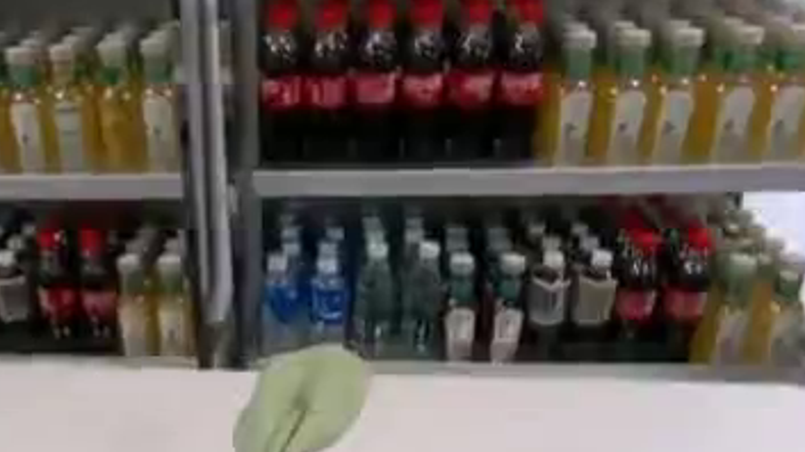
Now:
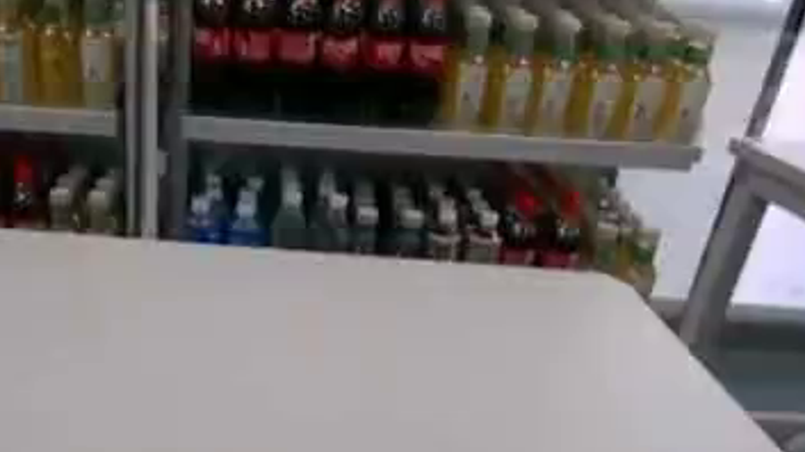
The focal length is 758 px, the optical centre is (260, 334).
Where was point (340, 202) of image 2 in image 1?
[431, 250]
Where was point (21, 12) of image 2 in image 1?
[78, 77]
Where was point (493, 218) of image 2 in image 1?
[606, 257]
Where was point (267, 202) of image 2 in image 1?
[350, 255]
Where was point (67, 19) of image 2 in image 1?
[126, 80]
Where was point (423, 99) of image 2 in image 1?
[519, 133]
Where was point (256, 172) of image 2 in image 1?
[336, 222]
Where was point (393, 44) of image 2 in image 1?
[483, 77]
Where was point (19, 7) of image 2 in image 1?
[76, 72]
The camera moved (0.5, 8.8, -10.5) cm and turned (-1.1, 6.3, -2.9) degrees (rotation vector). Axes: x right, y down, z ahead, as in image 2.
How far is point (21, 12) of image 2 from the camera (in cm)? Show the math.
Match in image 1: (78, 77)
Lens distortion: small
Corrected for the turn = (78, 77) rotated by (1.1, -6.3, 2.9) degrees = (0, 41)
Disparity in y = 41 - 12 = 29 px
Pixels from centre = 41 - 334 = -293 px
Depth = (focal length * move down - pixels from centre * move ahead) / disparity = (758 * 8.8 - (-293) * (-10.5)) / 29 = (6670.4 - 3076.5) / 29 = 3593.9 / 29 = 123.9 cm
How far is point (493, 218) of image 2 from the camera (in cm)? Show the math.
Match in image 1: (606, 257)
Lens distortion: small
Corrected for the turn = (606, 257) rotated by (1.1, -6.3, 2.9) degrees = (514, 261)
Disparity in y = 261 - 218 = 43 px
Pixels from centre = 261 - 334 = -73 px
Depth = (focal length * move down - pixels from centre * move ahead) / disparity = (758 * 8.8 - (-73) * (-10.5)) / 43 = (6670.4 - 766.5) / 43 = 5903.9 / 43 = 137.3 cm
